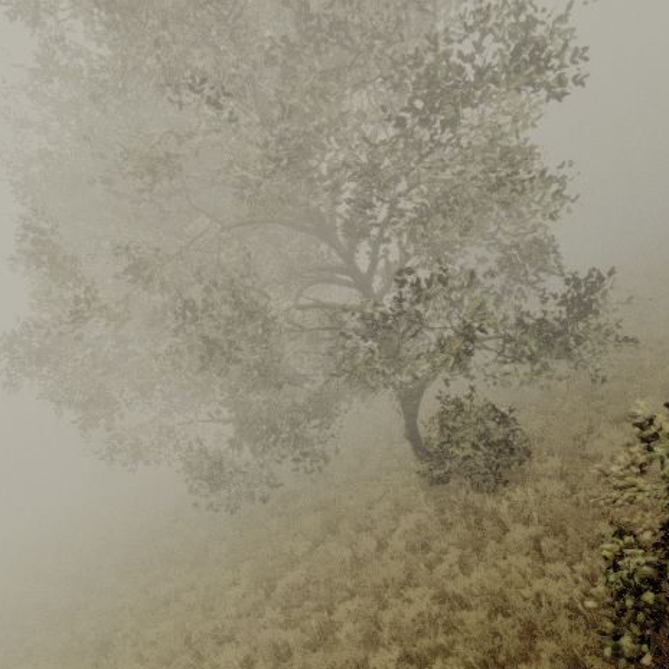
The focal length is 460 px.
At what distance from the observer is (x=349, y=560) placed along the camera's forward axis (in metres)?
10.00

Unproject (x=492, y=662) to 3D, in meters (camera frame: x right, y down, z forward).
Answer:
(2.14, 4.48, 5.95)

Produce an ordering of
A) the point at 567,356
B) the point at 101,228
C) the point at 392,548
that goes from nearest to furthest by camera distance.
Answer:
the point at 392,548 → the point at 567,356 → the point at 101,228

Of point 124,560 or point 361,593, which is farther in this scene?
point 124,560

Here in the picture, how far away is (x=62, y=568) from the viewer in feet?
66.5

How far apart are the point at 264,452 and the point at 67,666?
7.55m

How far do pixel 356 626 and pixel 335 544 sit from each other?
10.9 ft

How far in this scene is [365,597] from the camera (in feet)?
27.1

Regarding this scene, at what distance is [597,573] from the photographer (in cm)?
672

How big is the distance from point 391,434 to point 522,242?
9.19 meters

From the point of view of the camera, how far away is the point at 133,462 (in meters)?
18.6

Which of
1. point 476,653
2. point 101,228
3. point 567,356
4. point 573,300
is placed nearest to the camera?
point 476,653

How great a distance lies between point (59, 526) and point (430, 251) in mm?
33445

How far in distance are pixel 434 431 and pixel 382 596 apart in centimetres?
463

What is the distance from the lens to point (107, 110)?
1049 cm

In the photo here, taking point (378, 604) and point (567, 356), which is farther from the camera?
point (567, 356)

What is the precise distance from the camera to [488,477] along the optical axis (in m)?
10.7

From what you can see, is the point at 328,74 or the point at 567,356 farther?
the point at 567,356

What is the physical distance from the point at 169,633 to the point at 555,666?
8.65m

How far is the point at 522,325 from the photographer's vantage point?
11.7 metres

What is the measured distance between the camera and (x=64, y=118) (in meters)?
16.5

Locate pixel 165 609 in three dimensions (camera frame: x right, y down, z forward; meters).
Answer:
(-4.58, 7.45, 11.55)
